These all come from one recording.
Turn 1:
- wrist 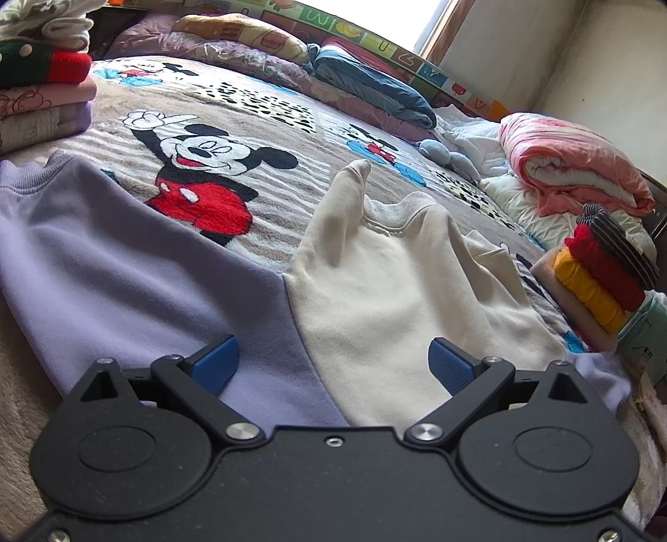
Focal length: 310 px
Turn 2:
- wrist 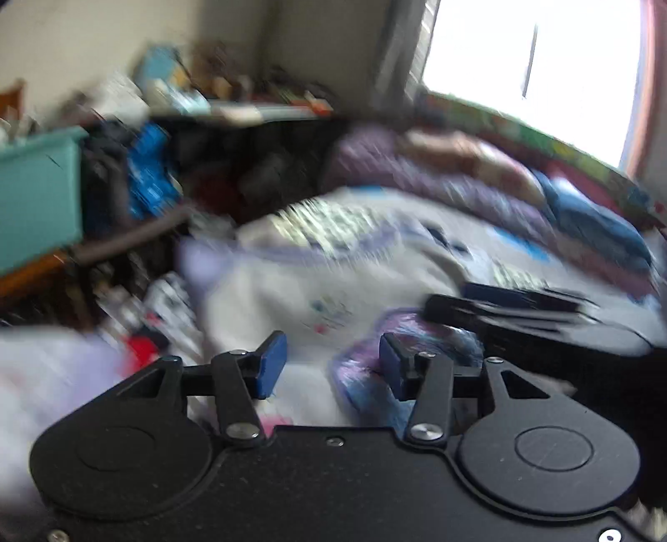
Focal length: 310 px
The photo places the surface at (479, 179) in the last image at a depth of 101.7 centimeters.
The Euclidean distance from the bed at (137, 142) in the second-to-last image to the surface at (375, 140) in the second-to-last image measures 65.4 centimeters.
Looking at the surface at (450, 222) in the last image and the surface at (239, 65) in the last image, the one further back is the surface at (239, 65) in the last image.
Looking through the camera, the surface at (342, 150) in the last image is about 120.0 centimeters away.
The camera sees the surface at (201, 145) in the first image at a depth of 30.3 centimeters.
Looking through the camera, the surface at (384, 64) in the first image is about 129.7 centimeters away.
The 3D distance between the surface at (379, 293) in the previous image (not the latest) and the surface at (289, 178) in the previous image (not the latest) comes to 16.9 centimeters.
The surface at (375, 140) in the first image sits 78.7 centimeters from the camera.
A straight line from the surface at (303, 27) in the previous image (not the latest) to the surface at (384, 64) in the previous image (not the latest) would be 45.1 centimeters long.
